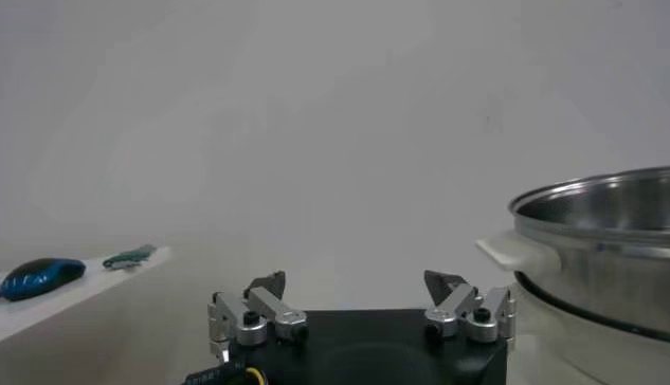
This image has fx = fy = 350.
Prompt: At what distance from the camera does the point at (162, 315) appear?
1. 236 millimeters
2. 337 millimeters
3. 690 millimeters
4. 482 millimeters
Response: 3

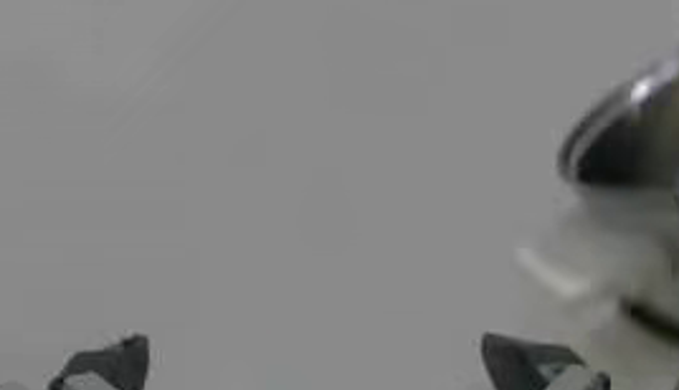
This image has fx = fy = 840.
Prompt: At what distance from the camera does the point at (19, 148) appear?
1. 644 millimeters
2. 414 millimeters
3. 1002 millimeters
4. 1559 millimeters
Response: 1

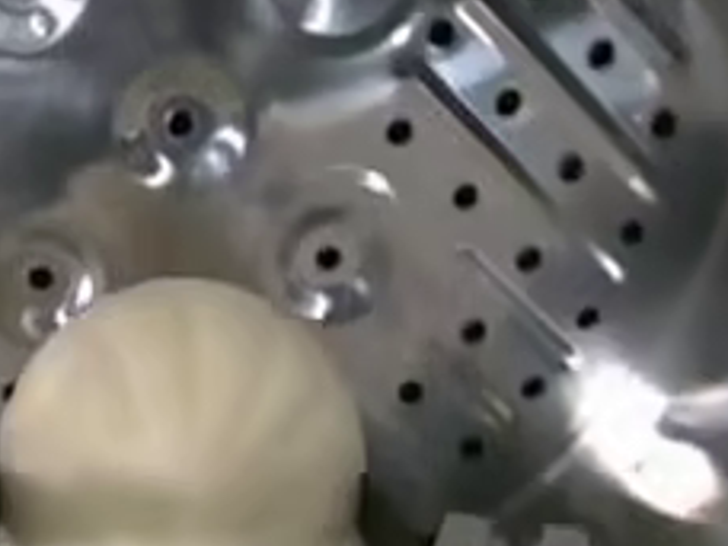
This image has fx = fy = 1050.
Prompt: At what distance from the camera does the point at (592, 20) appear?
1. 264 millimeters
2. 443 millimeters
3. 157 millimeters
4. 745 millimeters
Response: 1

